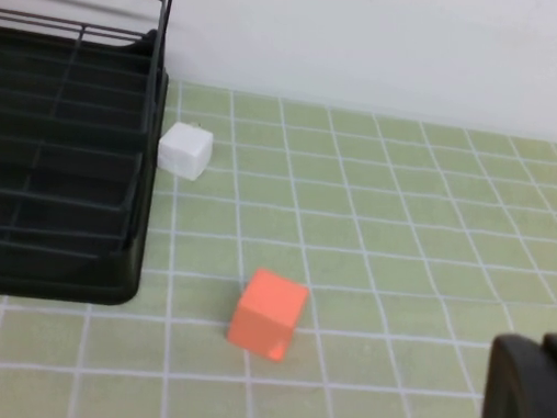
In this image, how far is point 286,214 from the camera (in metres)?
0.572

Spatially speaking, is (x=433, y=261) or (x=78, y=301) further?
(x=433, y=261)

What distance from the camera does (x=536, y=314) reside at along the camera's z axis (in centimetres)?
56.2

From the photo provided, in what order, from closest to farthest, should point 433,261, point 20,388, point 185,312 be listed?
point 20,388 < point 185,312 < point 433,261

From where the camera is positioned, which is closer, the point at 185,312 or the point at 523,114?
the point at 185,312

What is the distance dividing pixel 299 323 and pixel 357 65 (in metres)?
0.344

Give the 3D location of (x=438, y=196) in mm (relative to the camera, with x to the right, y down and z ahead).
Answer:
(157, -12, 657)

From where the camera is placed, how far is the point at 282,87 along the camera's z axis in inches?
28.79

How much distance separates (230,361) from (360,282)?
14.1cm

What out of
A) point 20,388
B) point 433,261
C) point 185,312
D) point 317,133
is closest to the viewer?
point 20,388

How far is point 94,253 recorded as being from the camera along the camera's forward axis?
423mm

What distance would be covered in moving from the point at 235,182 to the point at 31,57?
0.225 m

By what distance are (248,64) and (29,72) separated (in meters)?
0.225

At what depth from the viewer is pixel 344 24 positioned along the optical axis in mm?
686

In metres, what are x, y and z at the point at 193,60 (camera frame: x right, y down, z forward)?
(-0.090, -0.157, 0.703)

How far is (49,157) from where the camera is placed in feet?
1.707

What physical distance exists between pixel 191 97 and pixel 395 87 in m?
0.230

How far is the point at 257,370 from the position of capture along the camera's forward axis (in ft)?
1.444

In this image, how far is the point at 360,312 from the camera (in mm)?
508

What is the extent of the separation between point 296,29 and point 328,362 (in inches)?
14.52

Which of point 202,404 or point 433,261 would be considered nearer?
point 202,404

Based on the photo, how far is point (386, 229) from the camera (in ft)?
1.952

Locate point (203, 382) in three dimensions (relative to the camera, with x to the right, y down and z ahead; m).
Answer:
(-0.048, 0.110, 0.422)
